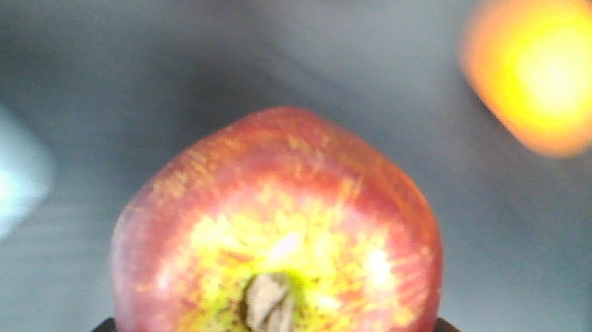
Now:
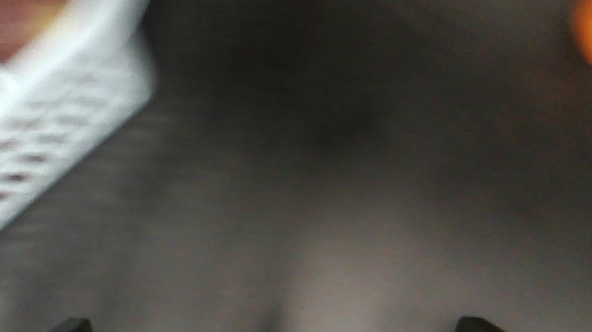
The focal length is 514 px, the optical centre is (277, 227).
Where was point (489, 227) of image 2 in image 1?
hidden
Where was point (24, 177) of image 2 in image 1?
out of view
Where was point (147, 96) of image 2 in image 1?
[45, 194]
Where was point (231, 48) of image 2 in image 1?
[139, 136]
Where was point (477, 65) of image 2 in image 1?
[401, 144]
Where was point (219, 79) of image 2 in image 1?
[127, 170]
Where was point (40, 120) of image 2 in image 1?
out of view
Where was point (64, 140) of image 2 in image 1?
out of view
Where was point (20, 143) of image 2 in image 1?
out of view
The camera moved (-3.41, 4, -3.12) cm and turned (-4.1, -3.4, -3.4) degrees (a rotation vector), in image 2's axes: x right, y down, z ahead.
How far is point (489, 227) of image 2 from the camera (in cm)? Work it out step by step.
In image 1: hidden, so can't triangulate
Estimated depth ≈ 36.2 cm
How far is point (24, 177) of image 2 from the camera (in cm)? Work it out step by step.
In image 1: out of view, so can't triangulate
Estimated depth ≈ 31.7 cm
